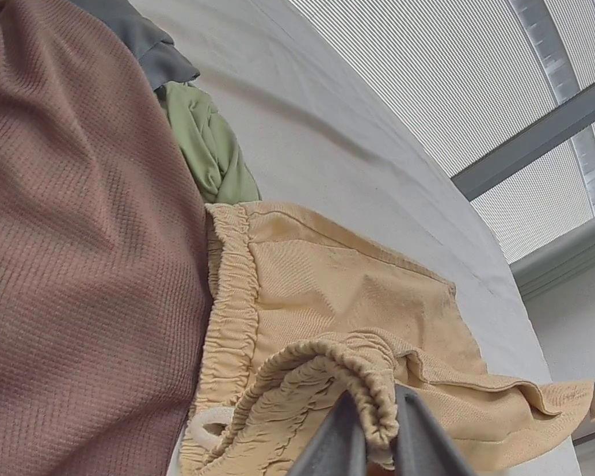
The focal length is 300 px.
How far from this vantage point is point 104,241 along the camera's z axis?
13.1 centimetres

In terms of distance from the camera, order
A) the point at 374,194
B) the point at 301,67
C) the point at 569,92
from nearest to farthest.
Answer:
the point at 374,194
the point at 301,67
the point at 569,92

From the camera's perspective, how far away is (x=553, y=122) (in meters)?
1.00

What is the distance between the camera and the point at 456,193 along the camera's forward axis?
1.13 meters

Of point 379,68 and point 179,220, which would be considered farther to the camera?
point 379,68

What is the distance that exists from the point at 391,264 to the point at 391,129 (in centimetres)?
62.2

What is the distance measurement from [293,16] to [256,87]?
1.996ft

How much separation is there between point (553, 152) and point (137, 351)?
1.67 meters

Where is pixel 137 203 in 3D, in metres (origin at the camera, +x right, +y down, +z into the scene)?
(-0.085, -0.018, 0.153)

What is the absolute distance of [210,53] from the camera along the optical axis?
1.116ft

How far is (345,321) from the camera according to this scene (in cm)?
23.0

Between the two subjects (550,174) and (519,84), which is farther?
(550,174)

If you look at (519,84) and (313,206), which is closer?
(313,206)

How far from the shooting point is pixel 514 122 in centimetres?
110.3

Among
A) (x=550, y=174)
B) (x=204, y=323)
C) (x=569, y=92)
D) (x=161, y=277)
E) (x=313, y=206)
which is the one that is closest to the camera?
(x=161, y=277)

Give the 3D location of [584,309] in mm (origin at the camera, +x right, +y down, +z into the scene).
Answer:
(1851, 501, 1339)

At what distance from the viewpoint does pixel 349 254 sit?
11.81 inches

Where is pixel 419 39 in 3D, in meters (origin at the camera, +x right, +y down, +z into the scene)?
(0.432, -0.773, 0.941)

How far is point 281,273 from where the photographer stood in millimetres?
204

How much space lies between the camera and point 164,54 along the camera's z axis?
8.24 inches

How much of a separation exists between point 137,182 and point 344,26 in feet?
3.67

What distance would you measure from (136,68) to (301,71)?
1.465ft

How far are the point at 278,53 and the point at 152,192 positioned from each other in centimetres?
46.2
